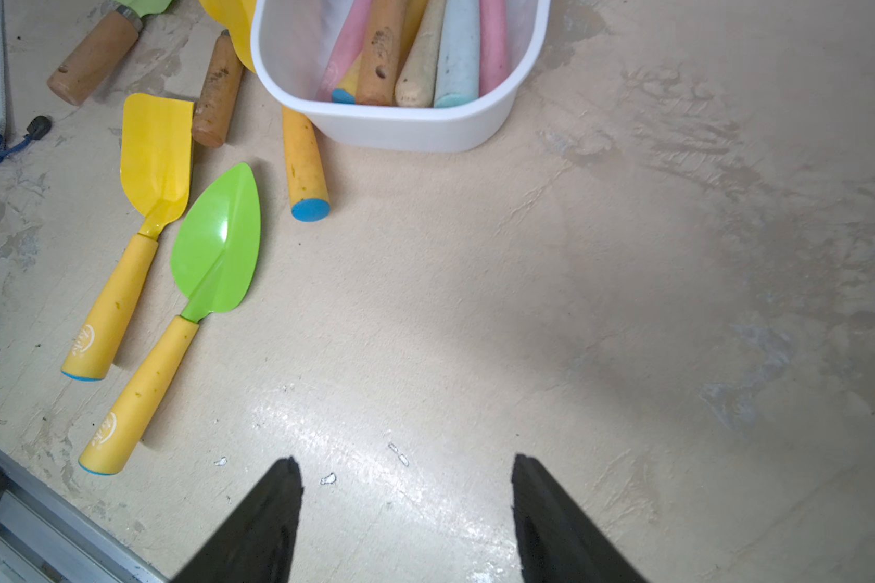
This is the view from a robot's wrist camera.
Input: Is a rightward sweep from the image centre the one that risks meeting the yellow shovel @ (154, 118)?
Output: no
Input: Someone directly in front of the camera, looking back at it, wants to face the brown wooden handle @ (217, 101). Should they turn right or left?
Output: right
